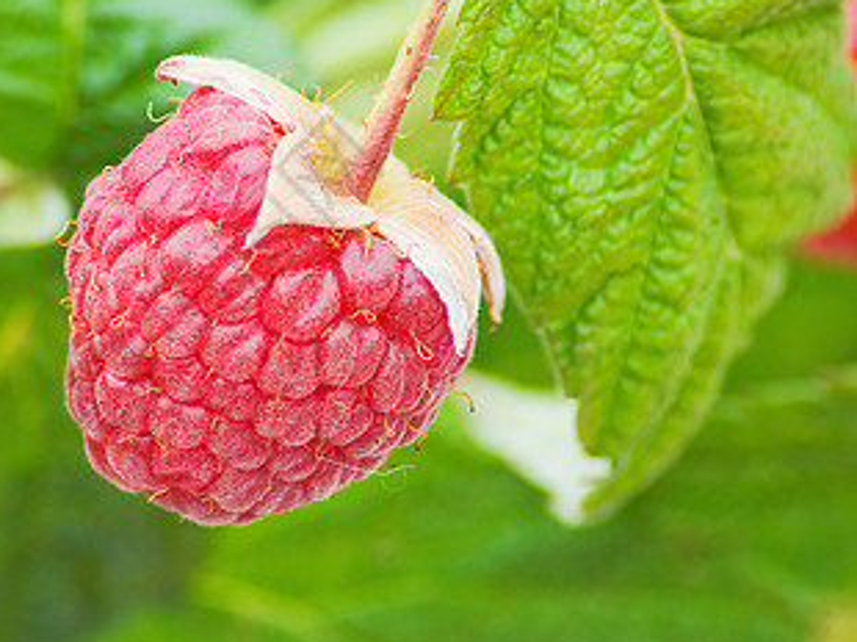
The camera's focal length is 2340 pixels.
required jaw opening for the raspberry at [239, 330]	18 millimetres.
